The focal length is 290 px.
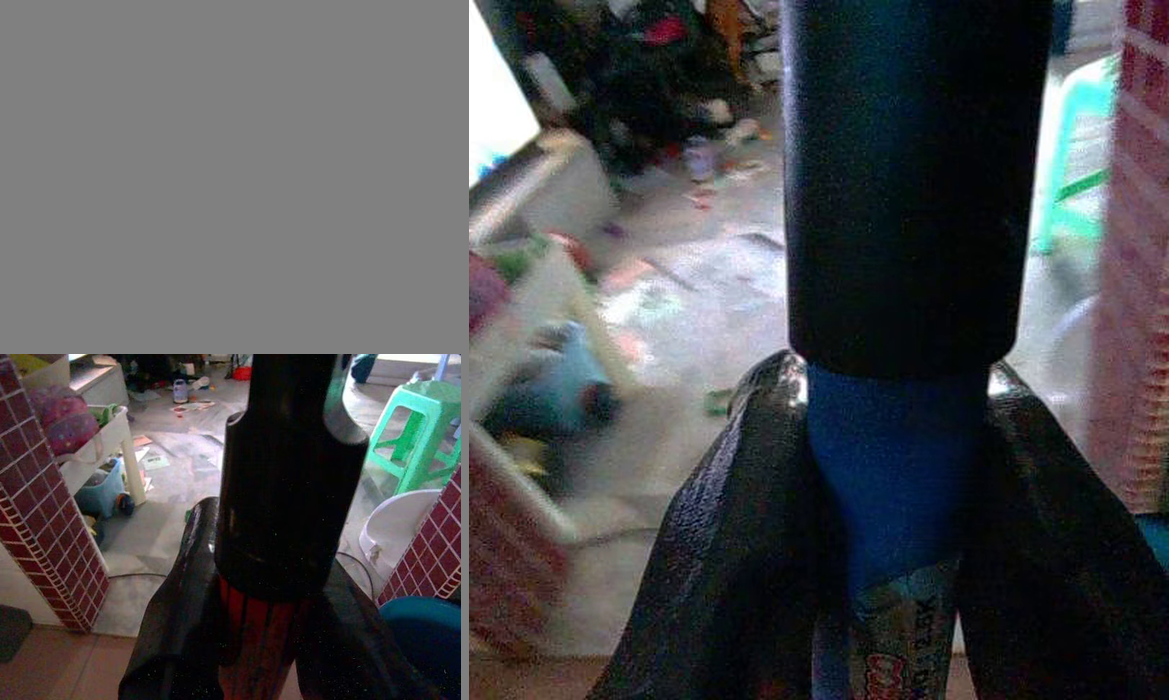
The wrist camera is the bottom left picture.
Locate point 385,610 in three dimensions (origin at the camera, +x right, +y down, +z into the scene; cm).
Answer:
(32.6, 17.8, 61.5)

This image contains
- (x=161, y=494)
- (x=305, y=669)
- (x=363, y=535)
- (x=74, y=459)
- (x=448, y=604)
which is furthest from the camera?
(x=161, y=494)

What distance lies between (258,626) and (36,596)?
828 mm

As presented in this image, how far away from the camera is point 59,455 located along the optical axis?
745 mm

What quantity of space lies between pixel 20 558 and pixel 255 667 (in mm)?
697

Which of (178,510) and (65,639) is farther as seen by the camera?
(178,510)

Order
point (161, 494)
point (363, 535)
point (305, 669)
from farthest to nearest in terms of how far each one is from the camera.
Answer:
point (161, 494)
point (363, 535)
point (305, 669)

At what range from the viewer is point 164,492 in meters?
1.257

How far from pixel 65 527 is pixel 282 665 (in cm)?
72.2

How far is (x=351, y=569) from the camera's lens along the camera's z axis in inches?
37.26

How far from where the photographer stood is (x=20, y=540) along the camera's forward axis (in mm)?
566

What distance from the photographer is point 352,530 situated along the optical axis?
1.077 metres

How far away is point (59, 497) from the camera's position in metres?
0.647

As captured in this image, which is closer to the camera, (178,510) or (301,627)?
(301,627)

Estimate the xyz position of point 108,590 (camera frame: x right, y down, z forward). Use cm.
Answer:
(-37.8, 19.6, 89.3)

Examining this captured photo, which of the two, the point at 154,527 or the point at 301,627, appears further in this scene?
the point at 154,527

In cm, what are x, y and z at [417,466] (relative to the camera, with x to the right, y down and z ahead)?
(69.3, -22.1, 108.1)

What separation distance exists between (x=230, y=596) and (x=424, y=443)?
1241 millimetres

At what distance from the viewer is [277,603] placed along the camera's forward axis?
0.194ft

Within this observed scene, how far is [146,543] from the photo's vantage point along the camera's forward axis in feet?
3.407

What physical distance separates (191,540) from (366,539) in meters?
1.010

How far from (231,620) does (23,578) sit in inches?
30.42

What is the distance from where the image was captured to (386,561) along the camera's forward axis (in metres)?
0.897
